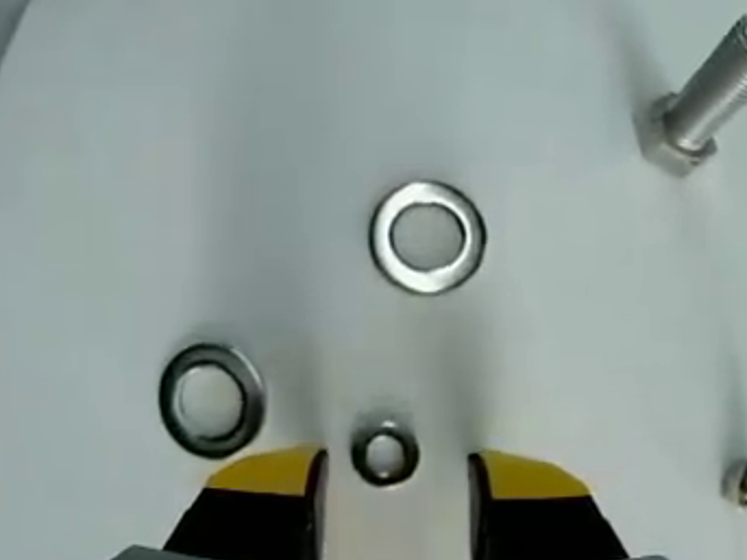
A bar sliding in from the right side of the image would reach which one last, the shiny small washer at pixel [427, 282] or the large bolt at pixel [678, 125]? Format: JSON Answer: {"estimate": "the shiny small washer"}
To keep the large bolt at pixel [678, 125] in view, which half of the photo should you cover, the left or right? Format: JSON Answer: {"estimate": "left"}
